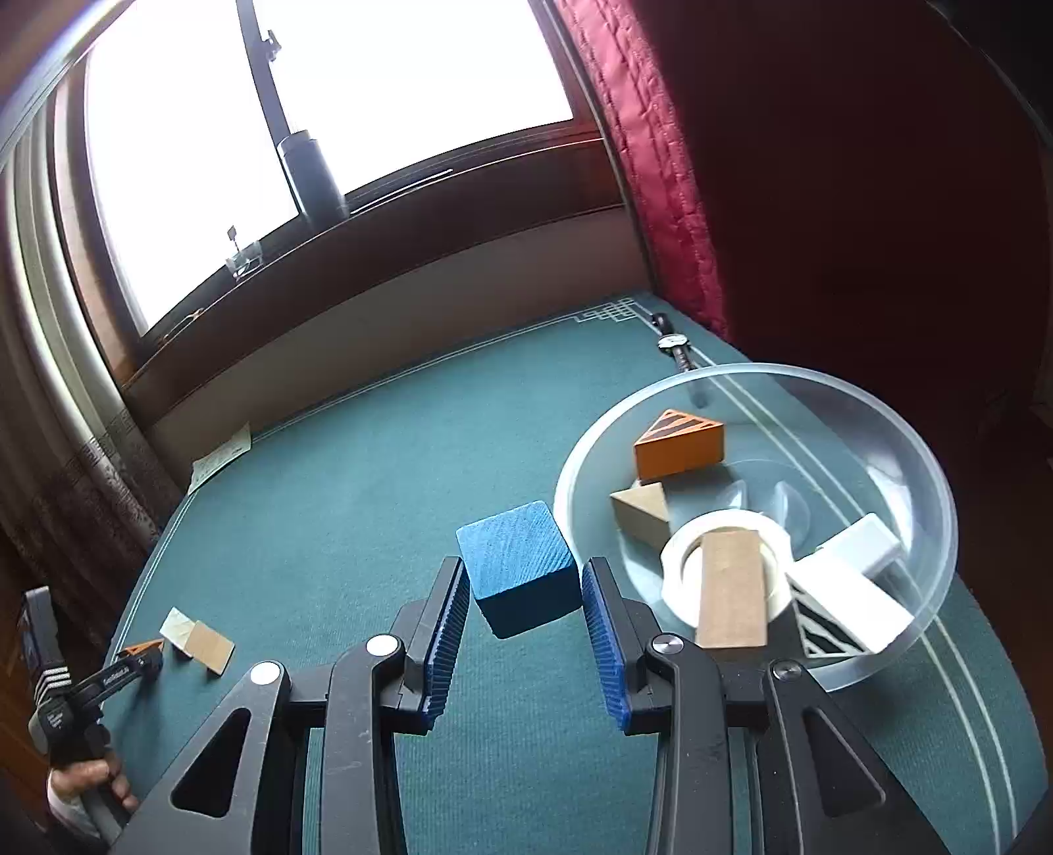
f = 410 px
- How wide must the gripper open to fit around the brown block seen at (682, 440)? Give it in meters.
- 0.040 m.
- So how far away from us is the small blue block seen at (520, 565) in this picture? Give it in meters.
- 0.111 m.
- Let's figure out how wide the small blue block seen at (520, 565) is. Give it in meters.
- 0.029 m.
- What depth would a depth sensor at the camera report for the brown block seen at (682, 440)? Give it in meters.
- 0.230 m.
